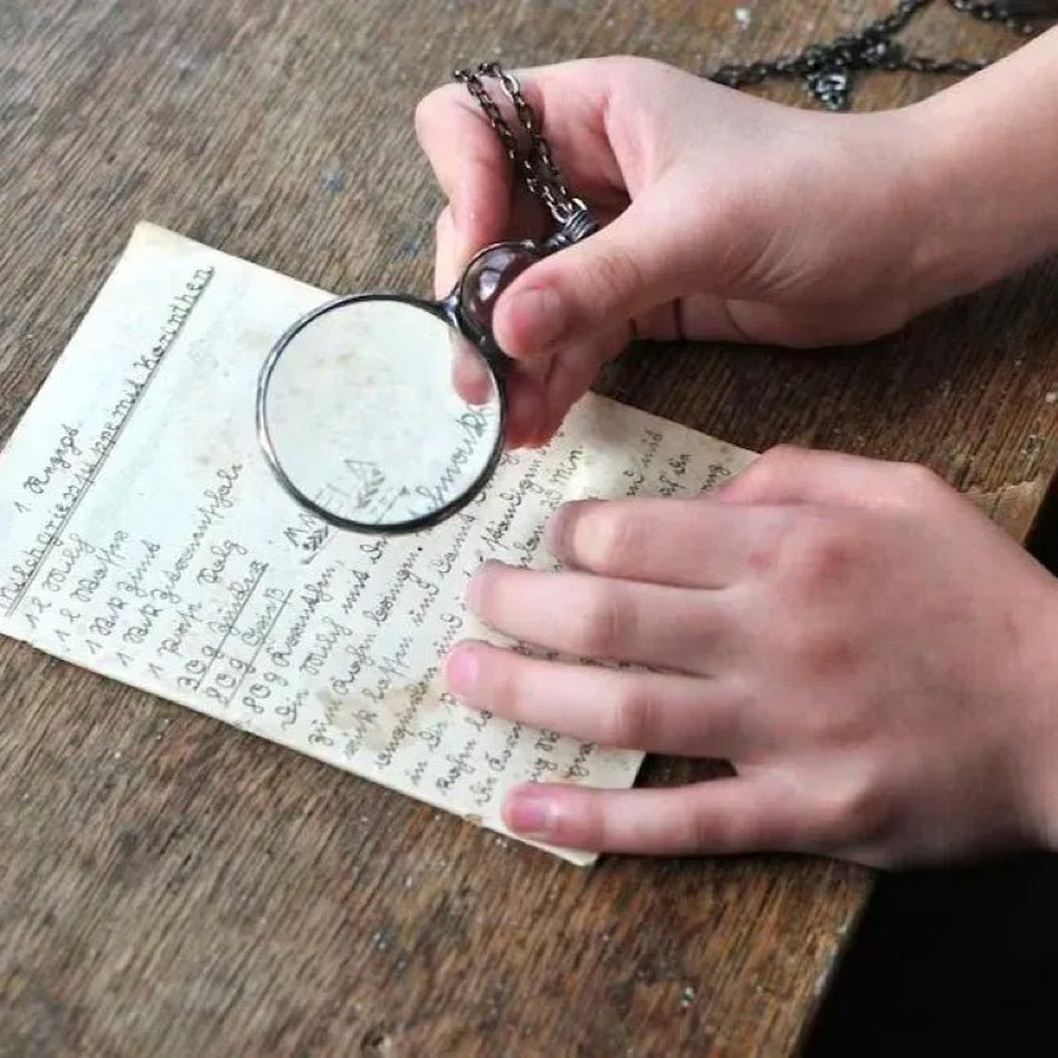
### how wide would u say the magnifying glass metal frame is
1.6in

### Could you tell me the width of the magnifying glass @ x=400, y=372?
1.8in

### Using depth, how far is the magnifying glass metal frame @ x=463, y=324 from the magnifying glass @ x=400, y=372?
0.8in

